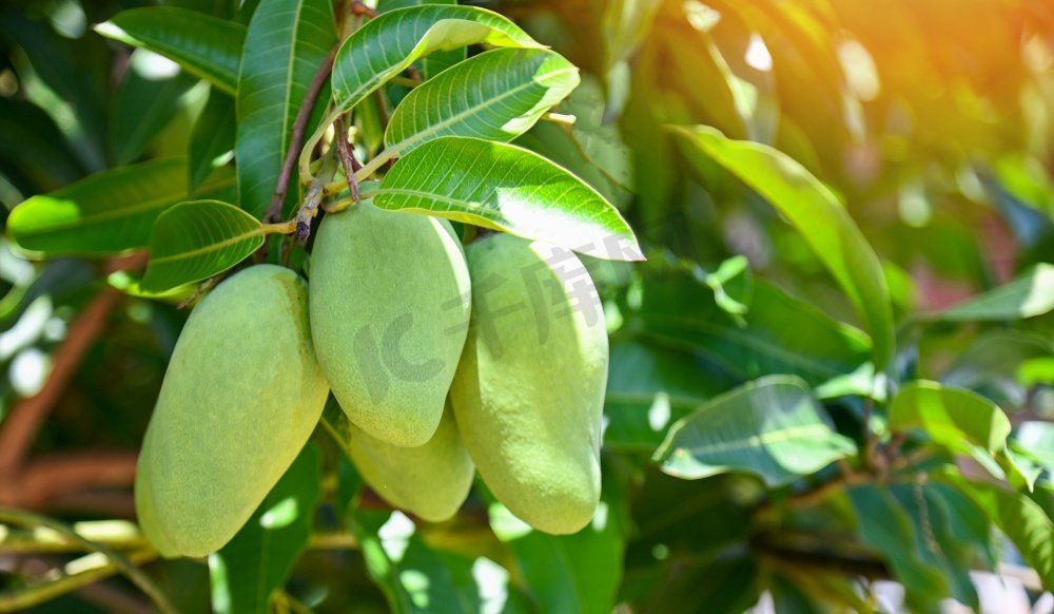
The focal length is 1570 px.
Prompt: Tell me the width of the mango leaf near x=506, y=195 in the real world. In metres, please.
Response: It's about 0.033 metres across.

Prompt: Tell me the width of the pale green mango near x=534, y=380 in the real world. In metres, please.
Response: It's about 0.066 metres across.

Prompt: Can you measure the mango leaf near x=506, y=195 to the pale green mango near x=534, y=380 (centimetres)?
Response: About 8.6 centimetres apart.

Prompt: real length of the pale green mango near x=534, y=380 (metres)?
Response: Probably 0.124 metres.

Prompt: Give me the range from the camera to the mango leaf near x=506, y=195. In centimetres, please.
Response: Looks like 61.8 centimetres.

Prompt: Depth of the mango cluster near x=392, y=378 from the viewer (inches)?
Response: The depth is 24.0 inches.

